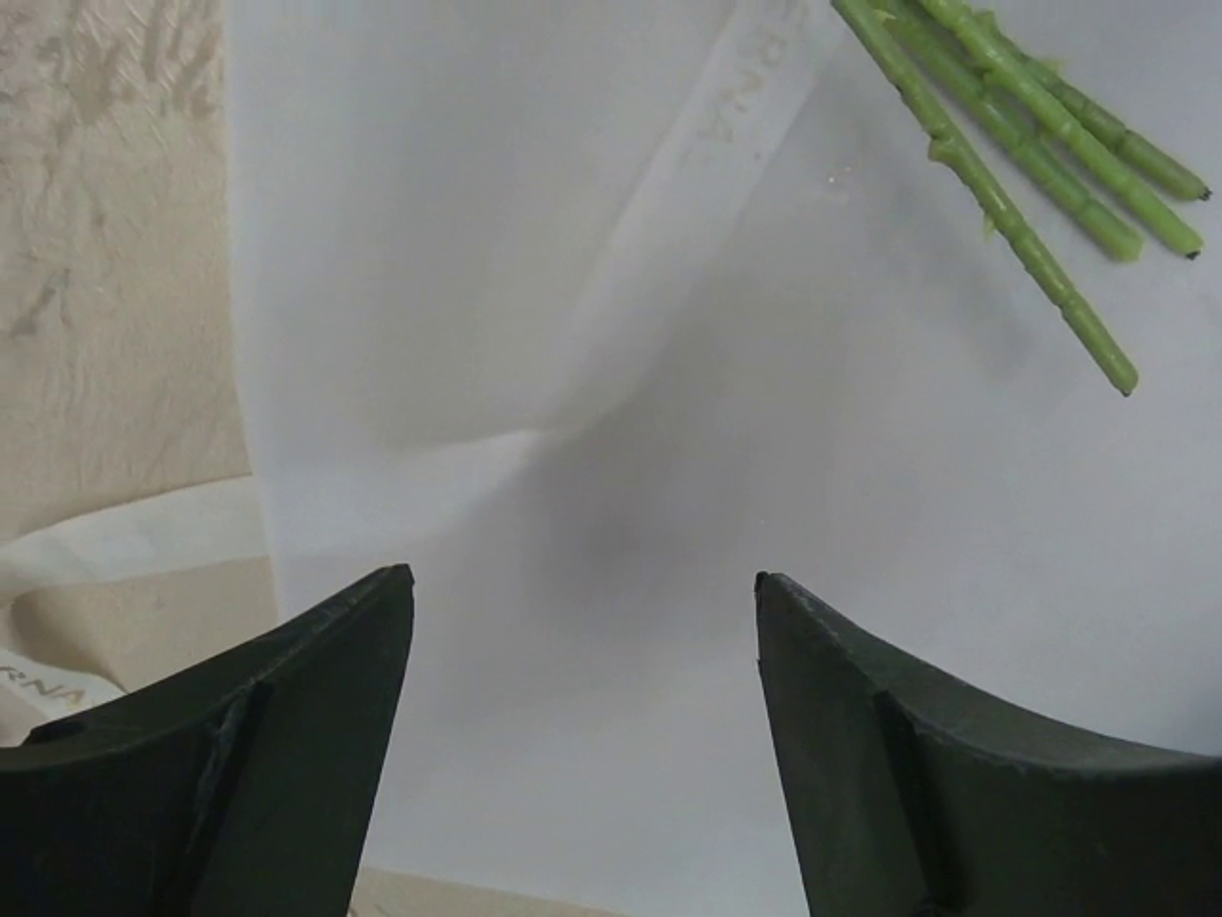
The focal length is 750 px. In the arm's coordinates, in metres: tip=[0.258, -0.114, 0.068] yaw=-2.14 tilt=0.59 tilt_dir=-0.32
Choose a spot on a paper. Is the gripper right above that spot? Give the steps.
Paper: at (592, 430)
Spot straight below the gripper: (623, 499)
Offset right in the picture ≈ -0.008 m
Offset up in the picture ≈ 0.018 m
Picture right, in the arm's axes = (cos(yaw), sin(yaw)) = (cos(-2.14), sin(-2.14)) = (-0.539, -0.842)
Picture up, in the arm's axes = (-sin(yaw), cos(yaw)) = (0.842, -0.539)
Move = offset right × picture right + offset up × picture up = -0.008 × (-0.539, -0.842) + 0.018 × (0.842, -0.539) = (0.019, -0.003) m
Target = tip + move = (0.258, -0.114) + (0.019, -0.003) = (0.277, -0.117) m
Length of the move = √(0.019² + (-0.003)²) = 0.019 m
Lined up (within 0.02 m)? 0.019 < 0.02, so yes
